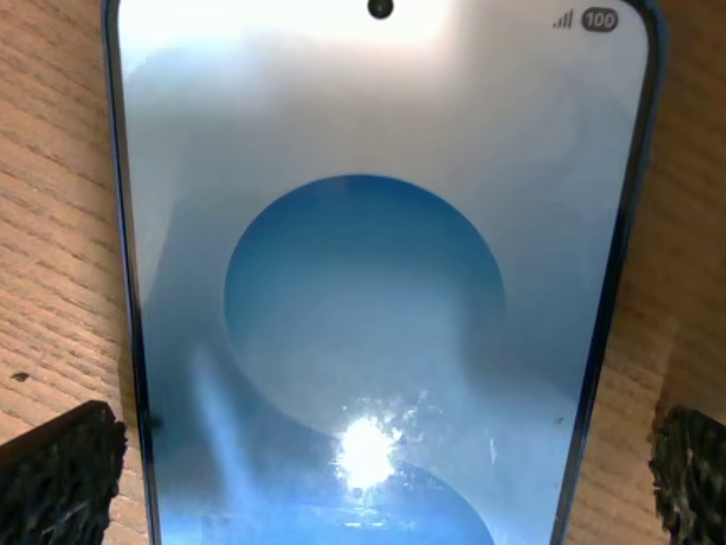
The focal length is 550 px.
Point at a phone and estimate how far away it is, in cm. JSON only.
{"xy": [380, 113], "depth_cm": 8.0}
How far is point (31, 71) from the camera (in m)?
0.084
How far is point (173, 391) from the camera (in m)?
0.096
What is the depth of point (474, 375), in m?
0.093
